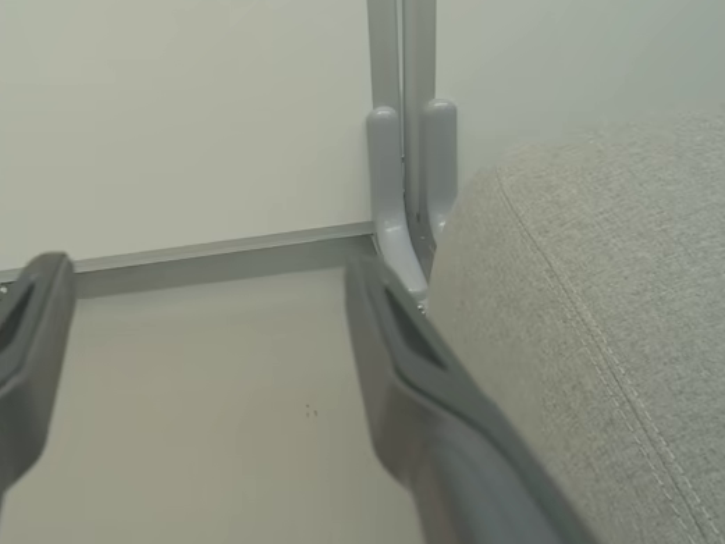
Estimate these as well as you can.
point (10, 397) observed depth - 7.6 cm
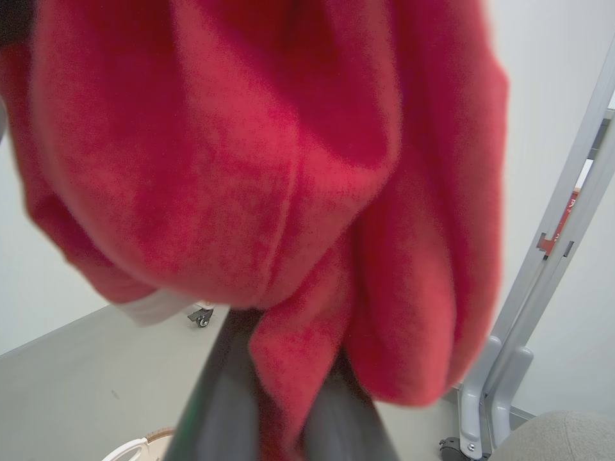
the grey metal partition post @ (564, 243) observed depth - 69.2 cm
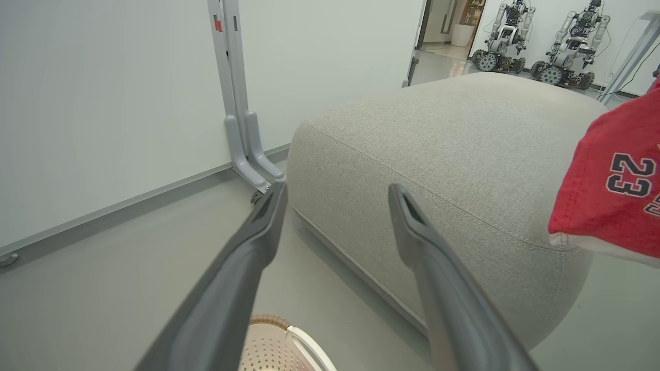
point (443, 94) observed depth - 63.5 cm
